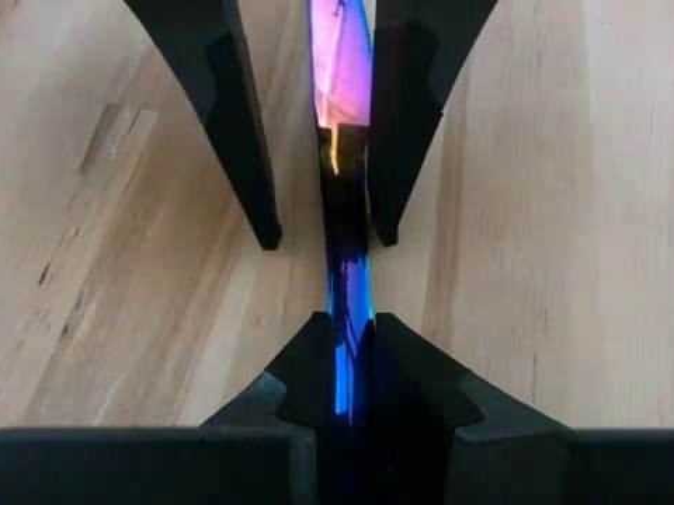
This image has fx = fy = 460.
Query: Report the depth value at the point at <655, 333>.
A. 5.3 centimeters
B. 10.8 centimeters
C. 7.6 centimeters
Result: B
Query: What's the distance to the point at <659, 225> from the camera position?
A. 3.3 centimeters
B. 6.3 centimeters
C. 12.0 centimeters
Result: C
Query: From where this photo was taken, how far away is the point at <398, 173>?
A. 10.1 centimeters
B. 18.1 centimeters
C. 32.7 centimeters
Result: A
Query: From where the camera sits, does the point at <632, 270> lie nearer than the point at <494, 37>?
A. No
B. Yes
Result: B
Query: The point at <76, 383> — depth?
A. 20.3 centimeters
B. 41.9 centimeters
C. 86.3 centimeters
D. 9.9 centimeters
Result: D
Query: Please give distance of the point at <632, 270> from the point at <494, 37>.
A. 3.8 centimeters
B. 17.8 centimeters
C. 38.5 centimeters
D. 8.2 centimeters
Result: D
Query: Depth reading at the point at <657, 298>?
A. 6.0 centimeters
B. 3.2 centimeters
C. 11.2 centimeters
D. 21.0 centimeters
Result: C
